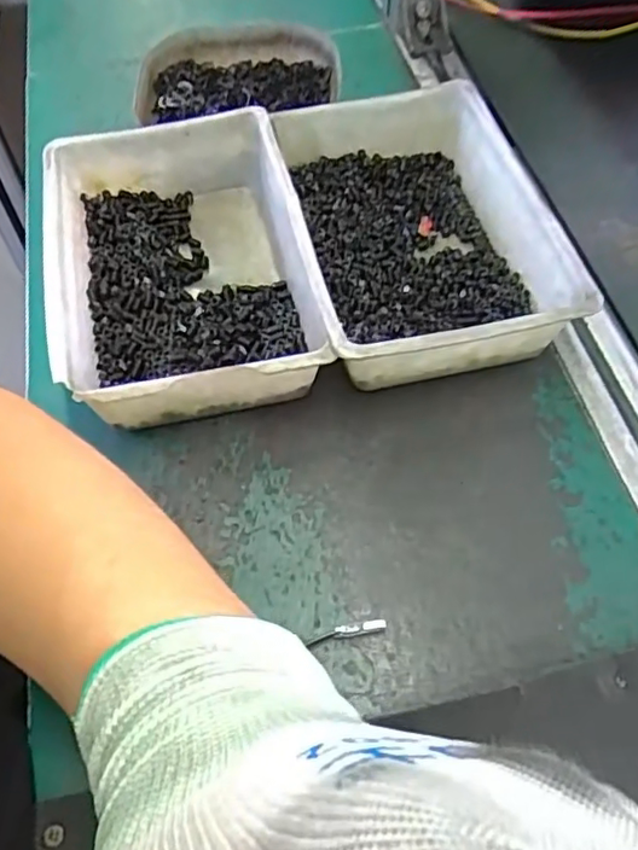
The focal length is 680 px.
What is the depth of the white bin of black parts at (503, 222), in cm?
41.0
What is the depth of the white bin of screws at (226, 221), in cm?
39.8
